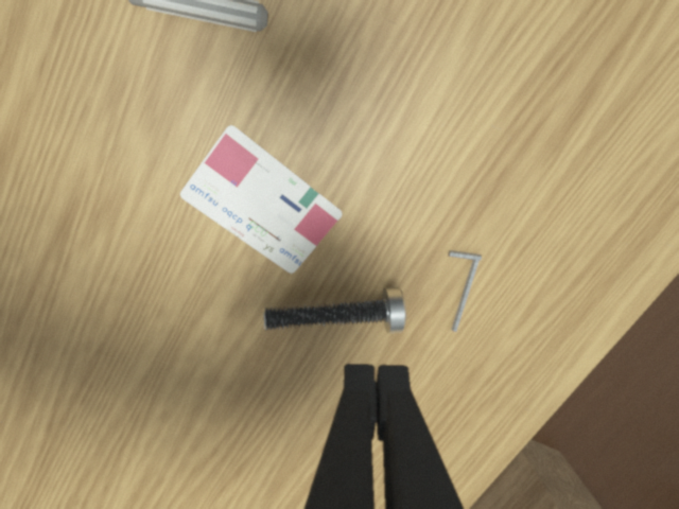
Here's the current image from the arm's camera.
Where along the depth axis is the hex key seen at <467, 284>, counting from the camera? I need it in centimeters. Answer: 28.5 cm
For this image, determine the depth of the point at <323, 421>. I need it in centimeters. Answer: 32.1 cm
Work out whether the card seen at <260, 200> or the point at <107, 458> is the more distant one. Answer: The point at <107, 458>
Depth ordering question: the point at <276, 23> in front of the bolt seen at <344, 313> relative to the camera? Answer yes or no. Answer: Yes
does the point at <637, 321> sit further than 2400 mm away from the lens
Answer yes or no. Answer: No
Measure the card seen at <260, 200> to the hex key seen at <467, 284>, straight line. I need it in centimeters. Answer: 15.2 cm
